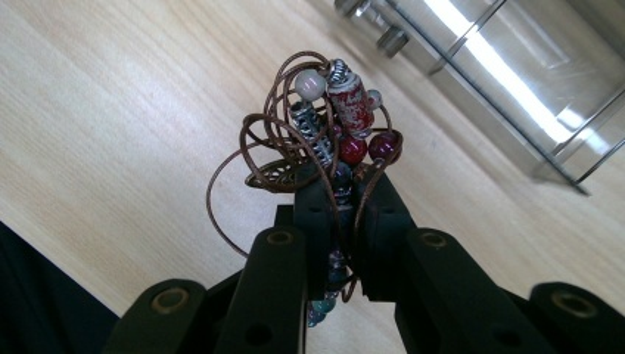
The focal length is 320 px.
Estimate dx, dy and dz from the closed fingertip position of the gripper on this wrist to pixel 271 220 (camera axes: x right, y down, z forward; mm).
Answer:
(-29, 14, 53)

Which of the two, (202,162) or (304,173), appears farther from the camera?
(202,162)

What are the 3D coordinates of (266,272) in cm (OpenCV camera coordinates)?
(-0.9, 1.9, 6.3)

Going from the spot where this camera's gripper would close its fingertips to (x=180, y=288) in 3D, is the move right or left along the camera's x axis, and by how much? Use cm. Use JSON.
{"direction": "left", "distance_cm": 3.4}

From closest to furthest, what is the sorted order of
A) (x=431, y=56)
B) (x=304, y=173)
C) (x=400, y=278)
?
(x=400, y=278)
(x=304, y=173)
(x=431, y=56)

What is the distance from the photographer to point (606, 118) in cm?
15.4

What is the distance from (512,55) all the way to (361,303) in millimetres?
144

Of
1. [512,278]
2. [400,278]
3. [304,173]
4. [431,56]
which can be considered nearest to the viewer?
[400,278]

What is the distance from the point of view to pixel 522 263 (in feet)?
0.542

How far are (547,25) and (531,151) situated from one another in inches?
2.30

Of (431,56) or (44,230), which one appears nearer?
(431,56)

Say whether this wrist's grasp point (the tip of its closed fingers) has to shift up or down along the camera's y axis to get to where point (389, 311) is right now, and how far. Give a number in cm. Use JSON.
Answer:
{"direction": "down", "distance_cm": 6.3}

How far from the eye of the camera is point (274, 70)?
6.09 inches

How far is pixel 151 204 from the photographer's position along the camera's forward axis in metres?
0.165

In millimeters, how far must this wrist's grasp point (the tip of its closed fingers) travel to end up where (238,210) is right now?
71

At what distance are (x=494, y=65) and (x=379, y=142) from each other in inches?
3.73

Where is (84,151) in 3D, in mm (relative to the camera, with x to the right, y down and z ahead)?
(-116, -14, 163)

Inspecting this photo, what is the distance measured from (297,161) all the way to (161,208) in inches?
3.85

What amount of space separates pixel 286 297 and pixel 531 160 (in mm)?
152

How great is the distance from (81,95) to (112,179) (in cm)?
4.4

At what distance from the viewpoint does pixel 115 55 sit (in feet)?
0.511

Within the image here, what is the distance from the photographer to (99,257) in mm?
170

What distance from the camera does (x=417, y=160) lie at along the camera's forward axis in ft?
0.522

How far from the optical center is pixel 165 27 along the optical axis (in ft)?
0.503

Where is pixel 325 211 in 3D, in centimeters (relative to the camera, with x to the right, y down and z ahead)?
(0.4, 0.9, 8.1)

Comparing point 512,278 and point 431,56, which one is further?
point 512,278

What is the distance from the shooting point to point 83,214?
0.167 meters
